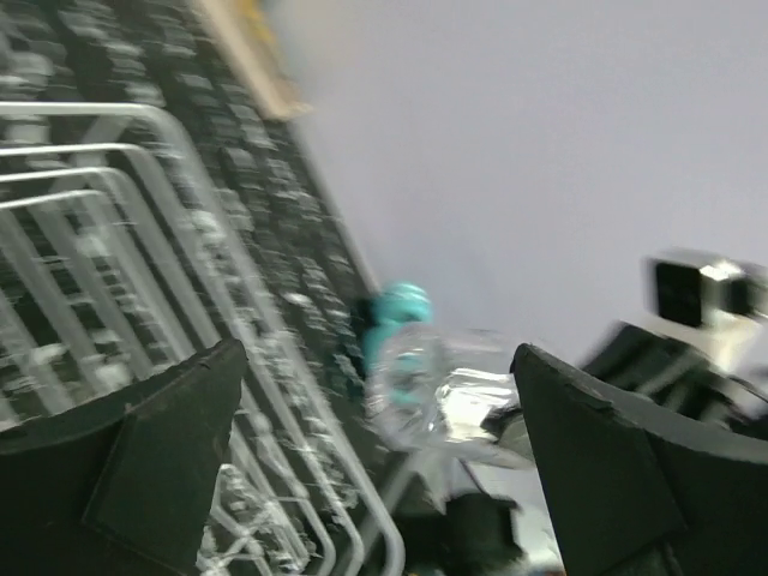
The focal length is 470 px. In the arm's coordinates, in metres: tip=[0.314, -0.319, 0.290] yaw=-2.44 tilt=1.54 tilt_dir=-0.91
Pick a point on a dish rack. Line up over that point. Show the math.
Dish rack: pixel (129, 270)
Where the gripper would land: (7, 486)
Gap right in the picture ≈ 0.013 m
Gap up in the picture ≈ 0.178 m
Picture right, in the arm's axes = (cos(yaw), sin(yaw)) = (cos(-2.44), sin(-2.44)) = (-0.764, -0.645)
Picture up, in the arm's axes = (-sin(yaw), cos(yaw)) = (0.645, -0.764)
Move = gap right · picture right + gap up · picture up = 0.013 · (-0.764, -0.645) + 0.178 · (0.645, -0.764) = (0.105, -0.144) m
New position = tip + move = (0.314, -0.319) + (0.105, -0.144) = (0.419, -0.463) m
Distance to move = √(0.105² + (-0.144)²) = 0.178 m
Lined up before the move (within 0.02 m)? 0.178 ≥ 0.02, so no
